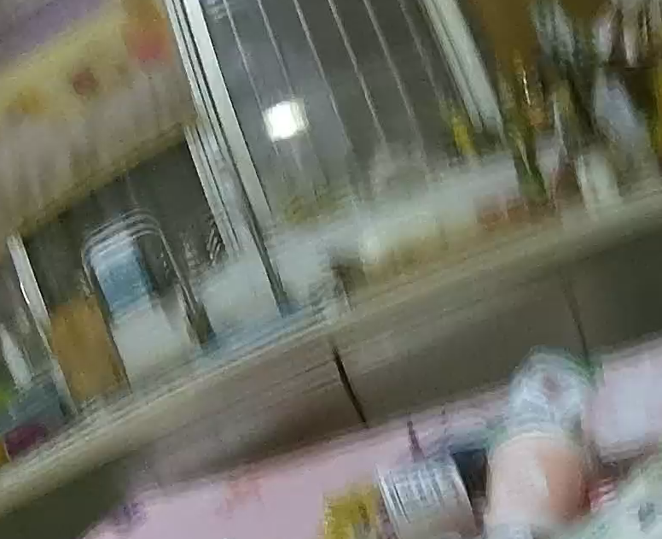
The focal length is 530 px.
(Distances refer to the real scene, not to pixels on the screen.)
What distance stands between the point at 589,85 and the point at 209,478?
3.880 feet

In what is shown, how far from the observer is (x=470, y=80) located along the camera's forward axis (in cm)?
135.8

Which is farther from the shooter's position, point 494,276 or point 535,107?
point 535,107

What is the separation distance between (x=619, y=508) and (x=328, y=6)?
1.601 meters

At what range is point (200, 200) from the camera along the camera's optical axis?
1.402 meters

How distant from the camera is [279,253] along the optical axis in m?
1.297

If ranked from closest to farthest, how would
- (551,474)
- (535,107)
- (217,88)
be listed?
(551,474) → (535,107) → (217,88)

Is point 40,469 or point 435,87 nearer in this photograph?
point 40,469

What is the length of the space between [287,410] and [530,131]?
962 millimetres

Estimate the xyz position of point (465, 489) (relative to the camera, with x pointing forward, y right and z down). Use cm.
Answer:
(32.5, 8.9, 14.9)

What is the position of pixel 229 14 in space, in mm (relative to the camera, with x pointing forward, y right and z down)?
(1494, -360, -804)

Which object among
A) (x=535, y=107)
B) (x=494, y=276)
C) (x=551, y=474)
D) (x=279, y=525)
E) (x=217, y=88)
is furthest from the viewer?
(x=217, y=88)

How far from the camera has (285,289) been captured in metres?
1.219

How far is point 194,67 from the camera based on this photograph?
141.1 centimetres

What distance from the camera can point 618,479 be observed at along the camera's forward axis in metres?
0.303

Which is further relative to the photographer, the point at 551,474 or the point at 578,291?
the point at 578,291

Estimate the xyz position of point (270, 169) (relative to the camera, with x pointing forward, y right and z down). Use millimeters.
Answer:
(1494, -183, -289)

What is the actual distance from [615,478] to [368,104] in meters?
1.363

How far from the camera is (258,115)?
151.1 centimetres

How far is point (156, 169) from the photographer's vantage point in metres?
1.424

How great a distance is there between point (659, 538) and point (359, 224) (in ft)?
3.757

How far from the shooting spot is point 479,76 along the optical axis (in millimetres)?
1353

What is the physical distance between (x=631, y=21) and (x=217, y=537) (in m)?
1.410
